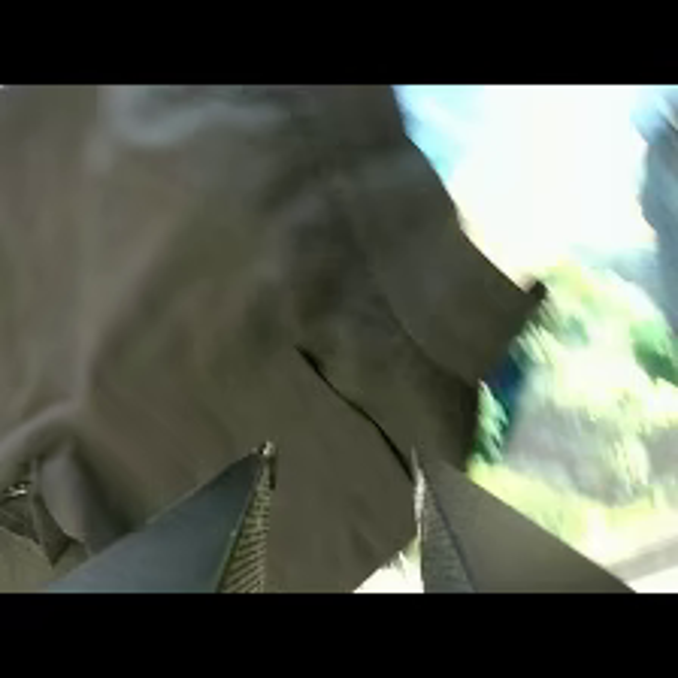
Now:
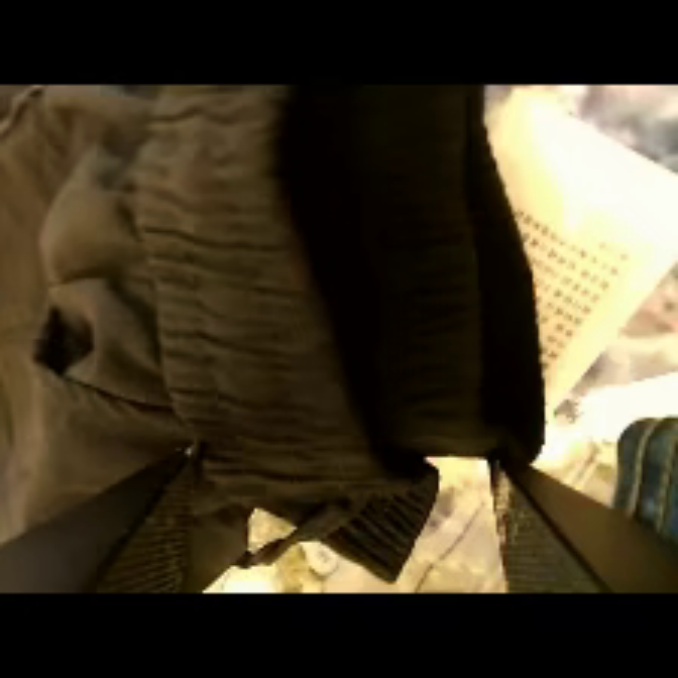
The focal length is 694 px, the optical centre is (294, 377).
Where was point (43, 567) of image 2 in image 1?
on the gripper
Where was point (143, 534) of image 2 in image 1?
on the gripper
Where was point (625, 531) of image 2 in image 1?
on the gripper
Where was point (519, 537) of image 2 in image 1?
on the gripper
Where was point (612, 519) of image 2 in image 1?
on the gripper
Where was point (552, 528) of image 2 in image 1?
on the gripper
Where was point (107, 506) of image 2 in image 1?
on the gripper
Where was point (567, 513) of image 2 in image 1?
on the gripper
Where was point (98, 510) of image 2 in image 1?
on the gripper
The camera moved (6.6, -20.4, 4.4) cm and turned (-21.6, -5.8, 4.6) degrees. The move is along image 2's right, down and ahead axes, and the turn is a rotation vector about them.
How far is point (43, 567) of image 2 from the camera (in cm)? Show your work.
In image 1: it moves with the camera, so can't triangulate
Depth by eye ~ 10.9 cm
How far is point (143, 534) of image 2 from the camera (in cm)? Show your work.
In image 1: it moves with the camera, so can't triangulate
Depth by eye ~ 13.7 cm
